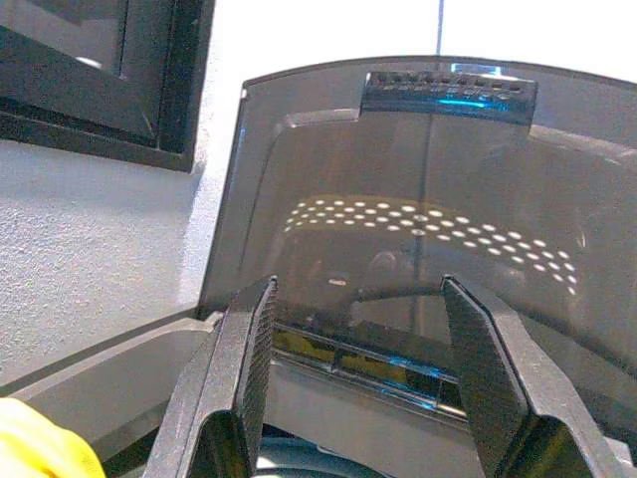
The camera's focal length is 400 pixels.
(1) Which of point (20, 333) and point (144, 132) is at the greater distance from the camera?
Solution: point (144, 132)
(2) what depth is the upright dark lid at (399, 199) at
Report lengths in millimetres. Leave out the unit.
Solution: 393
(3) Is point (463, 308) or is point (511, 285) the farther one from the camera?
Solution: point (511, 285)
